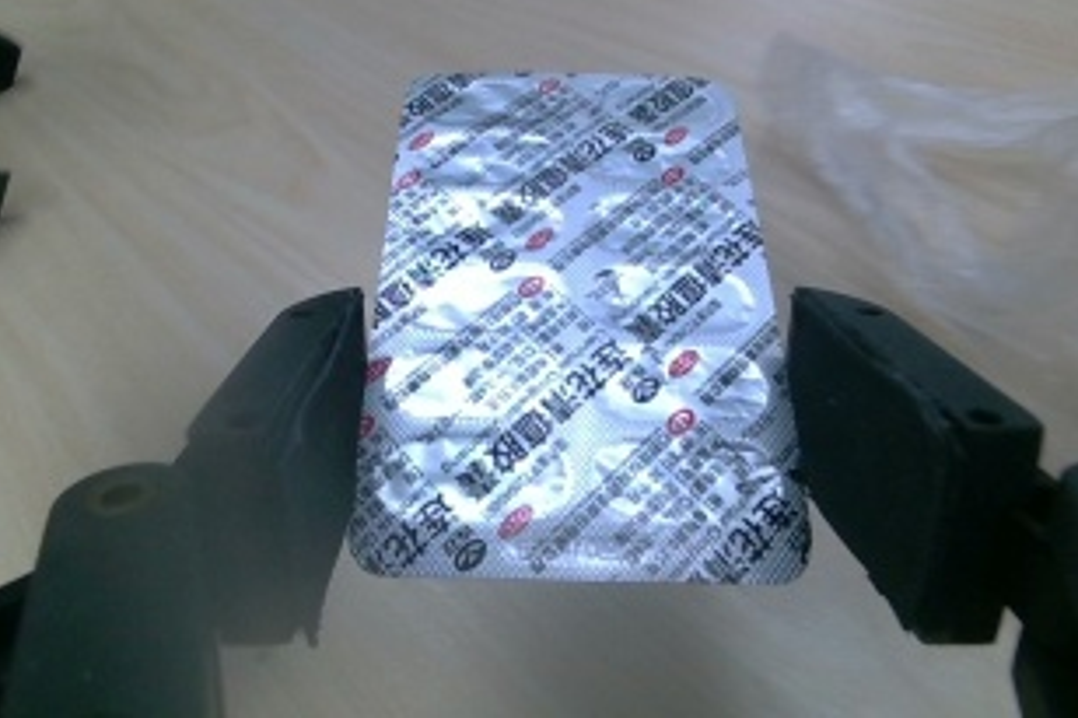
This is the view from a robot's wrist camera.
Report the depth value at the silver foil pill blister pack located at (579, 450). About 3.5 in.
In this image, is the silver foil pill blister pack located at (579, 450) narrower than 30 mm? No.
